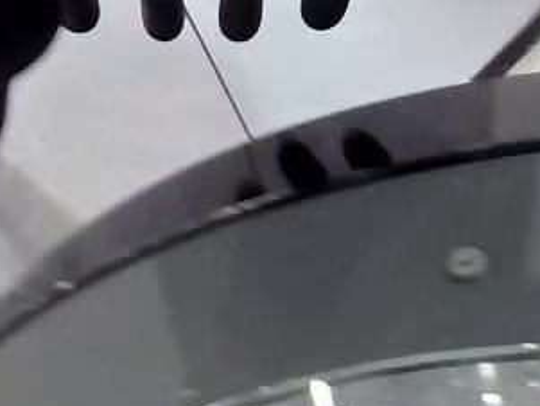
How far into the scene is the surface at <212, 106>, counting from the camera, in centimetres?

69.9 cm.

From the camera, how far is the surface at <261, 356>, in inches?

4.9 in.

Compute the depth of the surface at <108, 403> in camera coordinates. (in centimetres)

13.1 cm.

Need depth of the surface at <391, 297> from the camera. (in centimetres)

11.7 cm.

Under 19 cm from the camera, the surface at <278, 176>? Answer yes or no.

Yes.

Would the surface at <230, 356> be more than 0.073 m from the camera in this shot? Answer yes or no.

Yes.

